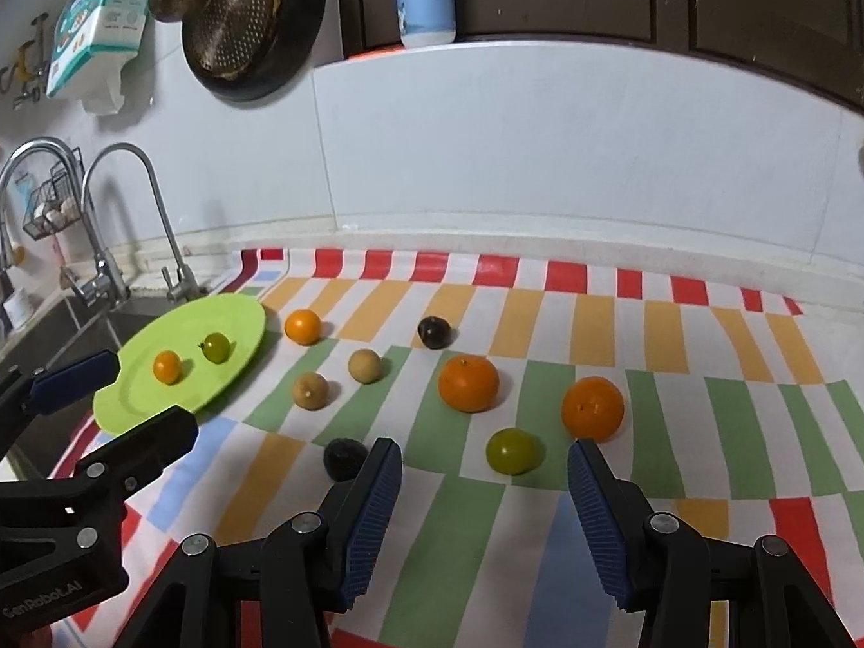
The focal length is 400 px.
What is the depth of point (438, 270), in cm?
43.1
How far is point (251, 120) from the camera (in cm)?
37.9
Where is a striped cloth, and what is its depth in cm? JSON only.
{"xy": [483, 622], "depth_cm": 15.7}
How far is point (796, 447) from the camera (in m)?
0.219
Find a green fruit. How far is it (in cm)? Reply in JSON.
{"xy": [512, 450], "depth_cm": 22.2}
